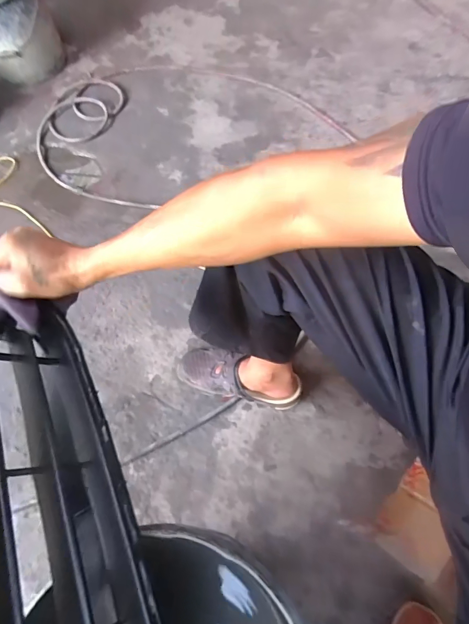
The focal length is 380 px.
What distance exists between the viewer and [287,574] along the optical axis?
26.33 inches

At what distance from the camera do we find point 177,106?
134.9 centimetres

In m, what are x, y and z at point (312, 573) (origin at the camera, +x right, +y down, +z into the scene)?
(0.136, 0.463, 0.670)

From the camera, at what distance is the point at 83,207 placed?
1.152m

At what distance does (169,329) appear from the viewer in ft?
3.035

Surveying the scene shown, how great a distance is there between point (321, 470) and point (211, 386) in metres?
0.271

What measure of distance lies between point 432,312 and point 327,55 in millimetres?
1258

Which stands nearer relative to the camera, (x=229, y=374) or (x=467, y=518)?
(x=467, y=518)

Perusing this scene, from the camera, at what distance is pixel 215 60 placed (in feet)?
4.404

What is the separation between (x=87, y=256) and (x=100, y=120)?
107.0 cm

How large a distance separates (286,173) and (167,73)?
121.5 centimetres

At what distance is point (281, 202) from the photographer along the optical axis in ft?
1.092

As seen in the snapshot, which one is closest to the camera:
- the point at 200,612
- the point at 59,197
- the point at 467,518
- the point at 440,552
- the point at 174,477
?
the point at 467,518

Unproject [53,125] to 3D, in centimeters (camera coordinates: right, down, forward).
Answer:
(-59.1, -60.4, 124.5)

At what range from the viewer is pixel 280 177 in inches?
12.79

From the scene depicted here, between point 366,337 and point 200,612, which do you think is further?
point 200,612

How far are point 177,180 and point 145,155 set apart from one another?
0.143 m

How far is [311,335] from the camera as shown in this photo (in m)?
0.525

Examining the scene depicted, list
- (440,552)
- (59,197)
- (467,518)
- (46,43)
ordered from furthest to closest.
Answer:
(46,43)
(59,197)
(440,552)
(467,518)

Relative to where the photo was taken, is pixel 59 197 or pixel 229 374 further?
pixel 59 197

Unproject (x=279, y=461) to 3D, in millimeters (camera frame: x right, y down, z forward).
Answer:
(89, 301, 765)

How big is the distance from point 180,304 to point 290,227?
0.641 m

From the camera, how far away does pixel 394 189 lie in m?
0.264
